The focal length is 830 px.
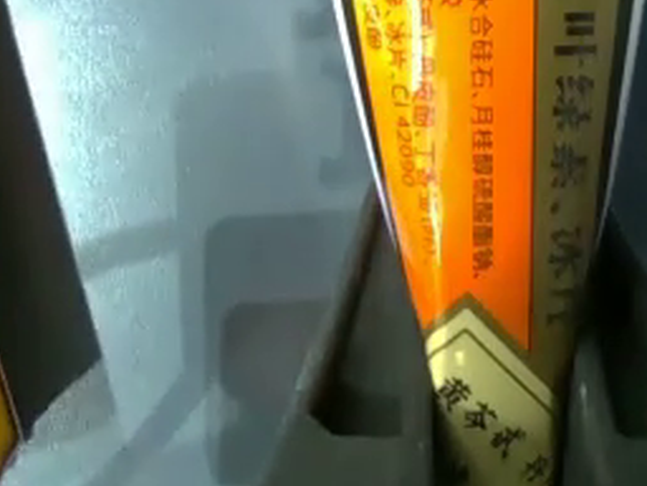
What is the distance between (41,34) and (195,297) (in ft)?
0.178

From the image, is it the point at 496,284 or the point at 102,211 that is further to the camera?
the point at 102,211

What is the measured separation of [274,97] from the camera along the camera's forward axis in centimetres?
15.3

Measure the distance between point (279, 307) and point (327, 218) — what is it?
0.79 inches

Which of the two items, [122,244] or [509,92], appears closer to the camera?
[509,92]

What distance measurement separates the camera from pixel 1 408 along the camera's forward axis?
0.144 metres

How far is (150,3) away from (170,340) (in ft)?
0.205

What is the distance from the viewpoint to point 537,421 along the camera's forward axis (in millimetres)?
85

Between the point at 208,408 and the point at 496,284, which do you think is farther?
the point at 208,408

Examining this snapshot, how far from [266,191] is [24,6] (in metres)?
0.052

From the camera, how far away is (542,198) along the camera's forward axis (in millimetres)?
75

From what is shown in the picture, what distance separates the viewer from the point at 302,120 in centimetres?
15.5

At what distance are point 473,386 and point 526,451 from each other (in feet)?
0.034

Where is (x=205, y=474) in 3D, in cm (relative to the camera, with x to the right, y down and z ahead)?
(-2.3, 4.7, 17.2)

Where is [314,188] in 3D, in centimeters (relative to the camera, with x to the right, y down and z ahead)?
(-0.1, -1.1, 15.9)

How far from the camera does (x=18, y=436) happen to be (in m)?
0.149

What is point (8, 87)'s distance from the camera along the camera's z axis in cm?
14.4

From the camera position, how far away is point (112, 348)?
0.529ft

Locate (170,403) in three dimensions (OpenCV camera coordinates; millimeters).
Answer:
(-29, 31, 167)

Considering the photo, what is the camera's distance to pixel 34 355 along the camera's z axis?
15.8 centimetres

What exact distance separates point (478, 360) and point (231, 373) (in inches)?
3.63
